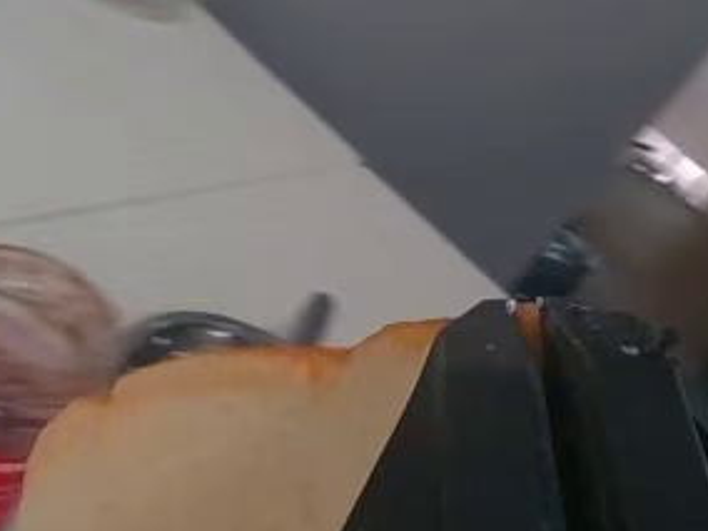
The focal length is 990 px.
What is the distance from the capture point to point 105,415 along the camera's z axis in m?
0.136

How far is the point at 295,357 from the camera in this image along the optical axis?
0.128m

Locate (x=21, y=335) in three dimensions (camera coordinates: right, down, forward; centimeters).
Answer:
(-8.6, 1.8, 26.4)

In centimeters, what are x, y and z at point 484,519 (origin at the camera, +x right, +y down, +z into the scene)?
(0.9, 1.6, 6.3)

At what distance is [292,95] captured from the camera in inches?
33.92

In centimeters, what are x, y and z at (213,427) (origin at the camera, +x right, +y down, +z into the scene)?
(-1.7, 2.0, 12.5)

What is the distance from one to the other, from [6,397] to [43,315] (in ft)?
0.085

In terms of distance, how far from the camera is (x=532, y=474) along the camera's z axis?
0.067 meters

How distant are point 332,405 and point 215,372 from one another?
0.065ft

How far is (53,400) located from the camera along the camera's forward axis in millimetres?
269

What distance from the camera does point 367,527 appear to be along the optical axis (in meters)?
0.069

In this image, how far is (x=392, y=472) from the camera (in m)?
0.072

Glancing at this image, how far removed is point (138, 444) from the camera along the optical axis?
12.9 centimetres

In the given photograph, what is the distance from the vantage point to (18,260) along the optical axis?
0.930 feet
